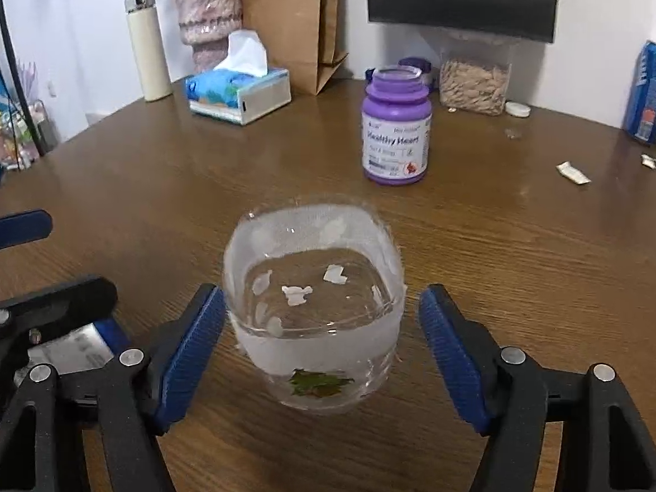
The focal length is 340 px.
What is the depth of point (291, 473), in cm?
12.5
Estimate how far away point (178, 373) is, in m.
0.072
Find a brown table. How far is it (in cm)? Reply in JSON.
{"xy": [523, 264], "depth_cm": 22.0}
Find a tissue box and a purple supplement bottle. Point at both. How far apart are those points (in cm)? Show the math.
Tissue box: at (244, 92), depth ~ 43.1 cm
Purple supplement bottle: at (396, 128), depth ~ 27.8 cm
Offset in the image plane ~ 18.3 cm
Depth offset = 43.1 - 27.8 = 15.3 cm
Straight-line distance = sqrt(offset in the image plane**2 + depth offset**2) = sqrt(18.3**2 + 15.3**2) = 23.9 cm
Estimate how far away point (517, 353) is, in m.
0.072
